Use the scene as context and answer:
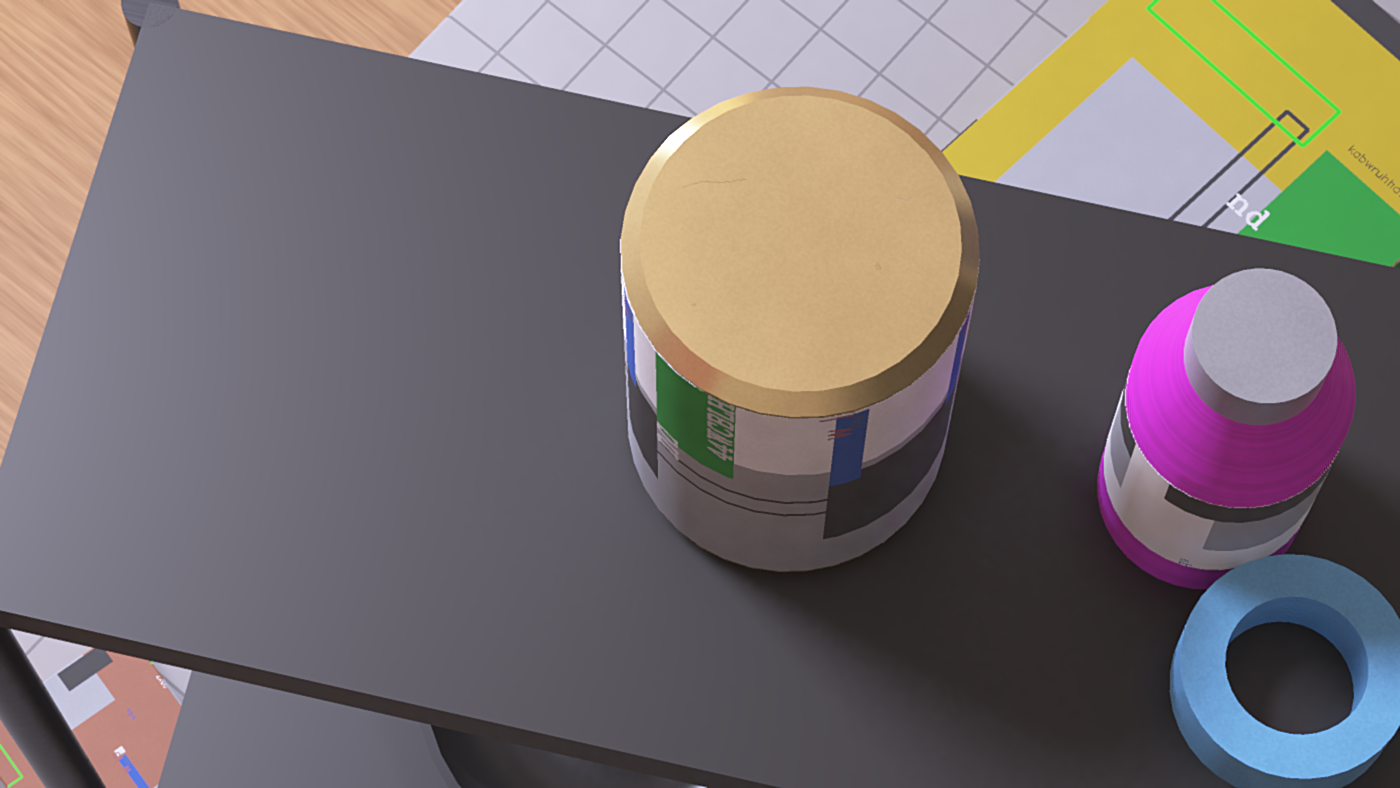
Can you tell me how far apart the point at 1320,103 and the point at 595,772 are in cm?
53.5

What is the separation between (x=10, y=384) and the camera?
6.850 feet

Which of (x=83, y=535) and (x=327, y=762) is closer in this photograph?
(x=83, y=535)

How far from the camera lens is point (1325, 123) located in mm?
1468

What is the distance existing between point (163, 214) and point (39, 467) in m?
0.069

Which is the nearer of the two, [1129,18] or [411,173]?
[411,173]

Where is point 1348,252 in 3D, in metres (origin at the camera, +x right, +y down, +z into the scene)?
(0.263, -0.057, 1.447)

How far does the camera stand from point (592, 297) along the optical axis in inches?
33.33

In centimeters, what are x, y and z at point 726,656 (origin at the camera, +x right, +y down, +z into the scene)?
(0.6, 6.0, 81.5)

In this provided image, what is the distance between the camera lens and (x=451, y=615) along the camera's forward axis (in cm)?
81.9

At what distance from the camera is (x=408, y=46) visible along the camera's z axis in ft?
7.108

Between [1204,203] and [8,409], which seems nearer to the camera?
[1204,203]

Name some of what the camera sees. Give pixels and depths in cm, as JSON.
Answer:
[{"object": "bottle", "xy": [1225, 427], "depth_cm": 74.8}, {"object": "can", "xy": [794, 324], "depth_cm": 72.6}]

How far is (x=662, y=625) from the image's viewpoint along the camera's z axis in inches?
32.20

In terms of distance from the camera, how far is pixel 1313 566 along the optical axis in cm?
80.3

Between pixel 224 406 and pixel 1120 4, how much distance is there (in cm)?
72.9

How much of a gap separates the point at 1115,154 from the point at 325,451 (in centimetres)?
68.9

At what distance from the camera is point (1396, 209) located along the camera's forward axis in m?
1.454
